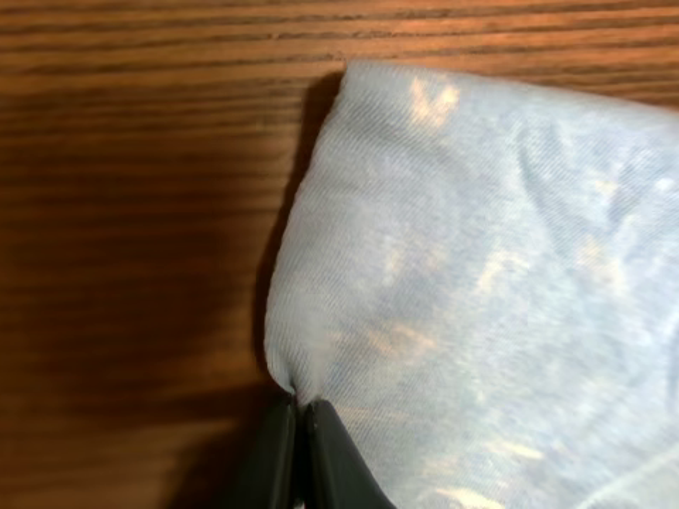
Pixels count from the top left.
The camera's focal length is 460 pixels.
### Given the spot at 569,444 and the spot at 136,340, return the one closer to the camera. Tell me briefly.
Looks like the spot at 136,340.

### i need the depth for the spot at 62,53
Answer in a sentence.
It's roughly 8.4cm from the lens.

### The spot at 665,314 to the spot at 54,173, how far? Answer in a sentence.
My estimate is 14.1cm.

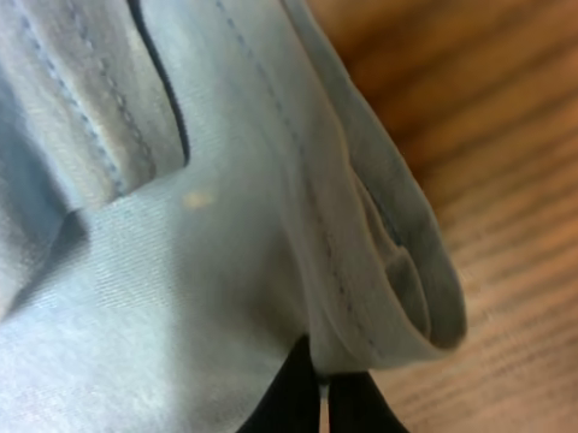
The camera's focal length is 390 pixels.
### Given the spot at 108,190 and the spot at 22,367, return the one closer to the camera. Tell me briefly.
Looks like the spot at 108,190.

### i need the depth for the spot at 192,129
Answer in a sentence.
It's roughly 7.7cm from the lens.

### The spot at 425,166 to the spot at 108,190, how far? Answer in a sentence.
My estimate is 6.4cm.

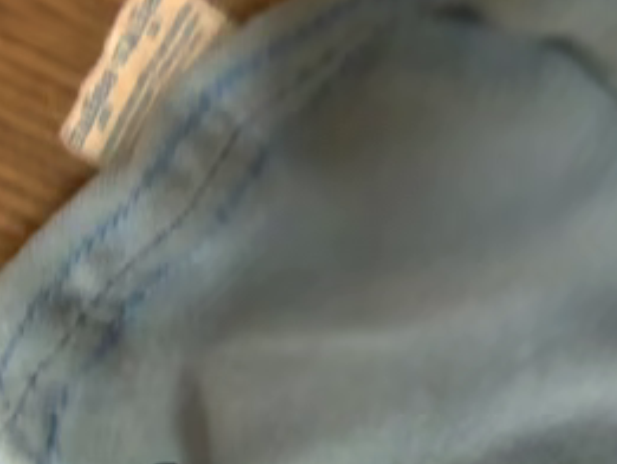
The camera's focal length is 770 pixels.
### Given the spot at 412,39 and the spot at 213,339, return the one closer to the camera. Tell me briefly.
Looks like the spot at 412,39.

### i need the depth for the spot at 573,334
Answer in a sentence.
It's roughly 9.6cm from the lens.

### The spot at 433,413 to the spot at 10,46, how far? Answer in a sentence.
My estimate is 7.3cm.

